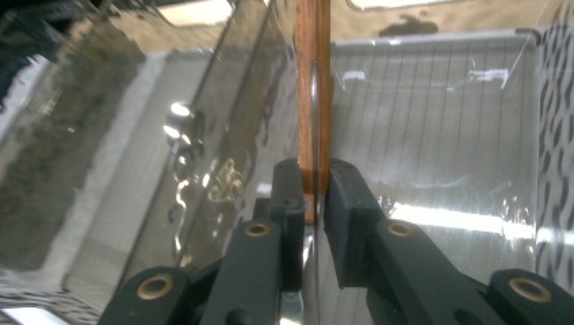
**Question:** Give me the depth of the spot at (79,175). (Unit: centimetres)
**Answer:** It's 28.9 cm away.

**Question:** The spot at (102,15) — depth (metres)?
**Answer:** I'd say 0.279 m.

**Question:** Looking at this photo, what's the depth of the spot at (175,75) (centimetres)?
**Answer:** It's roughly 31.0 cm from the lens.

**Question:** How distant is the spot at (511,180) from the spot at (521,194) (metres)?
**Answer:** Roughly 0.009 m.

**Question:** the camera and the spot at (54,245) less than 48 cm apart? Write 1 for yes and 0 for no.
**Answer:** 1

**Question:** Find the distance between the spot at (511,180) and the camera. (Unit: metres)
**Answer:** 0.163 m or so.

